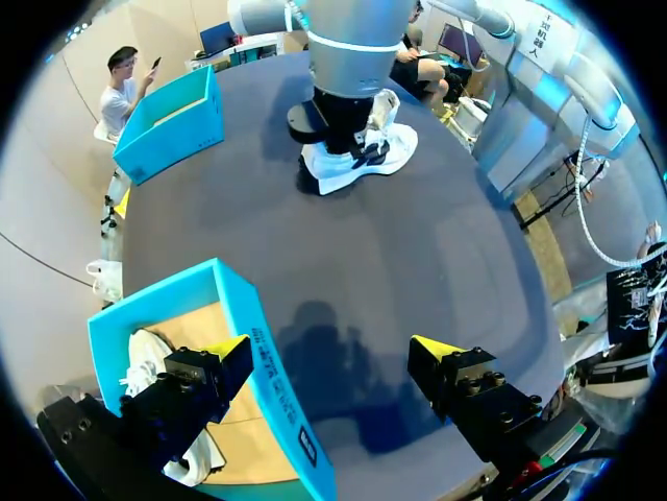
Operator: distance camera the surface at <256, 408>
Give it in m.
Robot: Approx. 0.279 metres.
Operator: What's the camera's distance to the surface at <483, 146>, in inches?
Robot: Approx. 26.2 inches.
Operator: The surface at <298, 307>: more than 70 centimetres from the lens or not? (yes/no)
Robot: No.
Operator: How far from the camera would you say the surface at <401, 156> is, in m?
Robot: Approx. 0.425 metres.
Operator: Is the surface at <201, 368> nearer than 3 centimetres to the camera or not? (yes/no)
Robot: No.
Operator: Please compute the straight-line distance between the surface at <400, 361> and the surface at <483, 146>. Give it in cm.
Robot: Approx. 87.4 centimetres.
